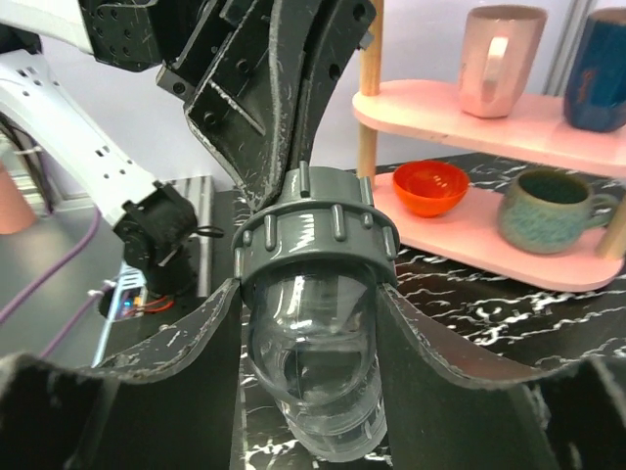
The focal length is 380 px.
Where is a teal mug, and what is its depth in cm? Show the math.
Location: (549, 211)
Opposite edges: (506, 191), (584, 231)
Size in the image = sqrt((584 - 506)^2 + (231 - 191)^2) = 88 px
True size ≈ 10.6 cm
Distance from the camera = focal length * true size / size in the image = 380 * 10.6 / 88 = 45.8 cm
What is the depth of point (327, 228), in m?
0.134
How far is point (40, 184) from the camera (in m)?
0.687
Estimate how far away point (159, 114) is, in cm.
68.9
